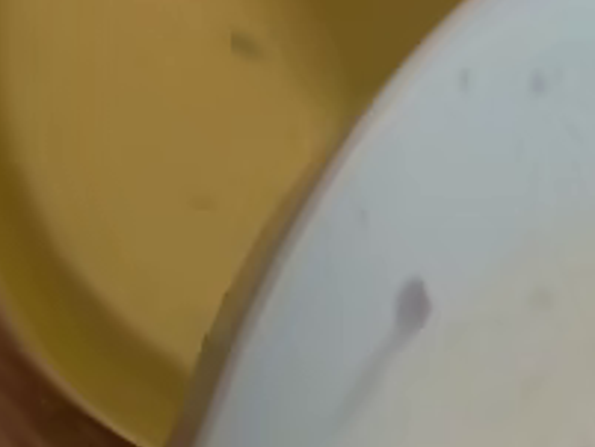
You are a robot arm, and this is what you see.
what is distance of the point at x=164, y=288 to the camera
Answer in centimetres. No need to be exact. -> 21
Is the point at x=146, y=108 or the point at x=581, y=412 the nearer one? -> point at x=581, y=412
Estimate the camera's range to the point at x=42, y=48. Answer in centimetres. No need to be exact. -> 19
